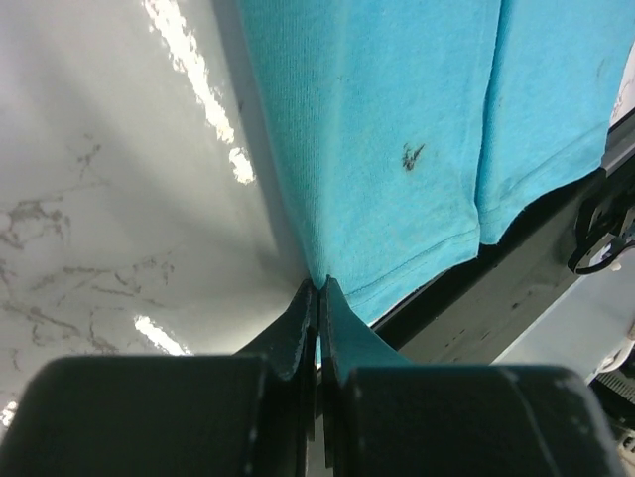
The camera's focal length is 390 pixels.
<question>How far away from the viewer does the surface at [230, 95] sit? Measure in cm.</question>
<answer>10.1 cm</answer>
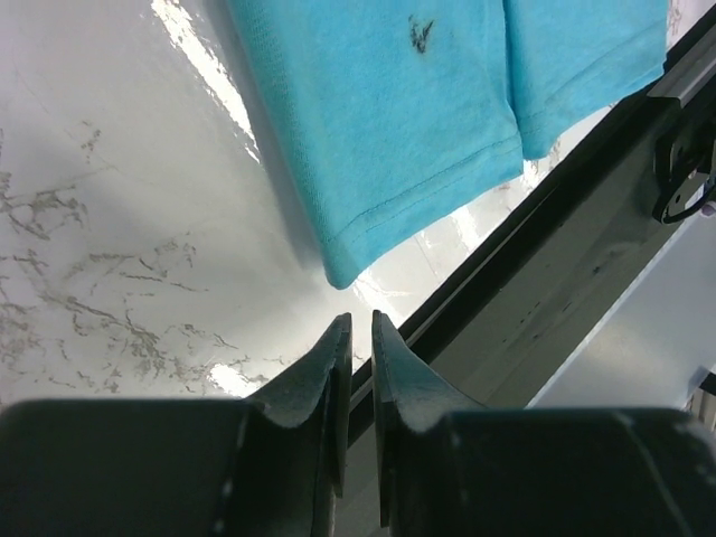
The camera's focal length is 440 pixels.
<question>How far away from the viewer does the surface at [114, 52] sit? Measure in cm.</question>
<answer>10.3 cm</answer>
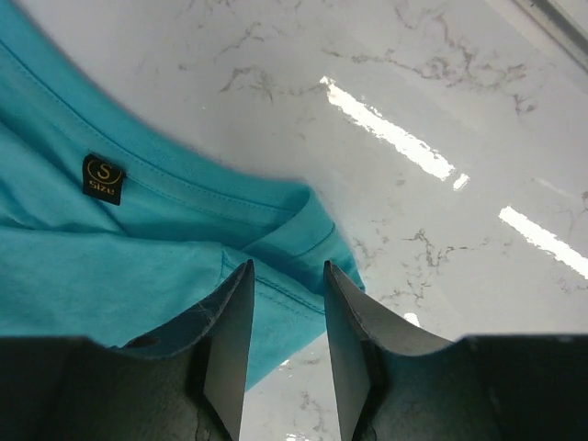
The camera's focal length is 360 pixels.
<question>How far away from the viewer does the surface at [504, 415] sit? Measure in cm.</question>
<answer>3.0 cm</answer>
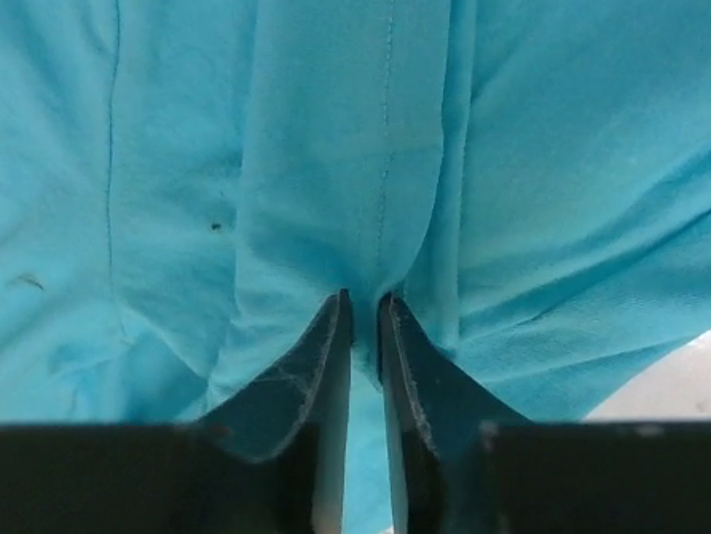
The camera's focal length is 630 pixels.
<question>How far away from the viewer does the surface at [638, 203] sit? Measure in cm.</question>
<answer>13.4 cm</answer>
